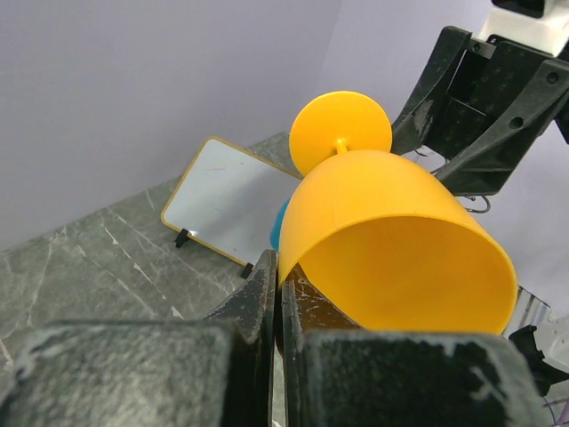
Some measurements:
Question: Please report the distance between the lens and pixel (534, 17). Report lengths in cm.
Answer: ~24.2 centimetres.

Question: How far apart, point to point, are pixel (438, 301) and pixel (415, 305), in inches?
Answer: ~0.4 inches.

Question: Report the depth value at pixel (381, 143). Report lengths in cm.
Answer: ~24.9 centimetres.

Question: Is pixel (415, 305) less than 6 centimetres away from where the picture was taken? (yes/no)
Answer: No.

